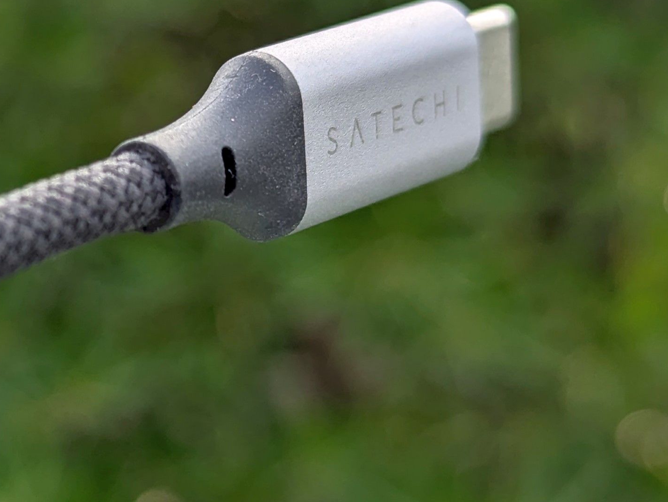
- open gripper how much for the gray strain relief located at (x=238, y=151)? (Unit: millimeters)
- 12 mm
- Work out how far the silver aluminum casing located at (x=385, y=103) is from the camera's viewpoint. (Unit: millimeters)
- 119 mm
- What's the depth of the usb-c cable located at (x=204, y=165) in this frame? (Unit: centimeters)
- 11.1 cm
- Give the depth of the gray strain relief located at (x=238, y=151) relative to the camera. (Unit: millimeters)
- 114 mm
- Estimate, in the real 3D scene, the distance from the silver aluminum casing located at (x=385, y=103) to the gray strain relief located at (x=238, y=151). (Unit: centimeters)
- 1.2 cm
